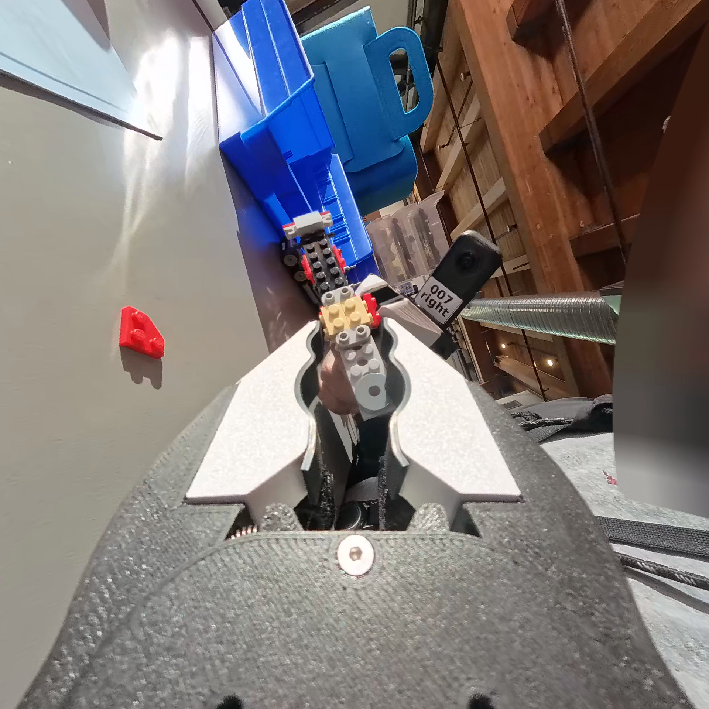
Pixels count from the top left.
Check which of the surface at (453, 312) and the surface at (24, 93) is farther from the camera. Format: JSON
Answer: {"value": "surface at (453, 312)"}
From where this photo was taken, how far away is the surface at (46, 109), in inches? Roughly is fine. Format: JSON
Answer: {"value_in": 4}
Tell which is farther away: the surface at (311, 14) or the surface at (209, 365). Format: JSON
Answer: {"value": "surface at (311, 14)"}
